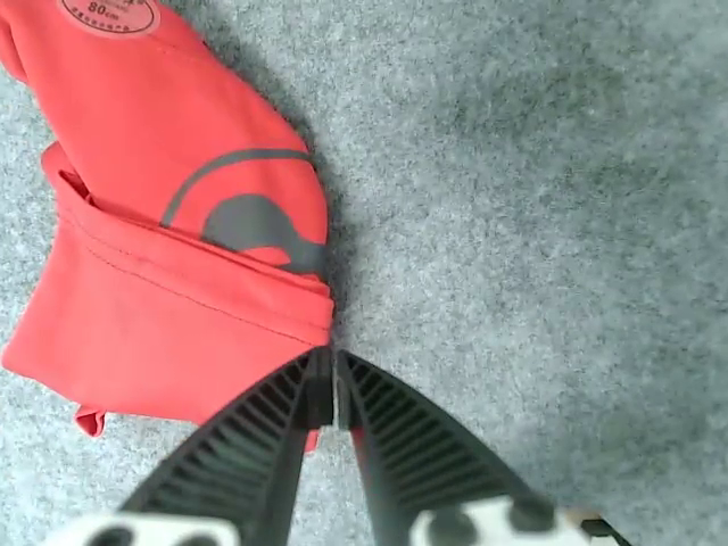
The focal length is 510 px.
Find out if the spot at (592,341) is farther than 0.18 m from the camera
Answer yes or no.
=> yes
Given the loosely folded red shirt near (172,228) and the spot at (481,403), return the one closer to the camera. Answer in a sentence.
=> In the comparison between the loosely folded red shirt near (172,228) and the spot at (481,403), the closer to the camera is the loosely folded red shirt near (172,228).
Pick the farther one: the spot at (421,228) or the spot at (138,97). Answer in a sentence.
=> Between the spot at (421,228) and the spot at (138,97), the object deeper in the scene is the spot at (421,228).
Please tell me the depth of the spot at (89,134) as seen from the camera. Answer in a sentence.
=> The spot at (89,134) lies at roughly 0.186 m from the camera.
